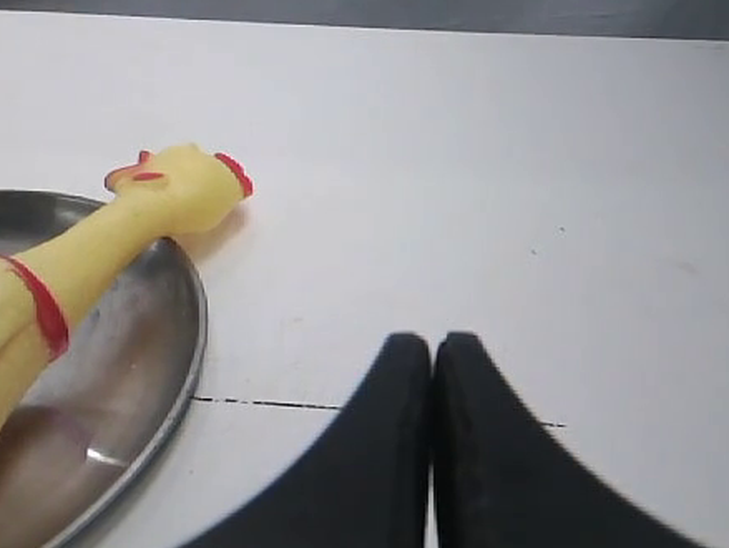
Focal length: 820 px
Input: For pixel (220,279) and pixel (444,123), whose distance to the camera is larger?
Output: Pixel (444,123)
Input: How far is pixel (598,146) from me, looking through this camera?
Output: 20.1 inches
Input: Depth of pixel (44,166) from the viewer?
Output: 19.7 inches
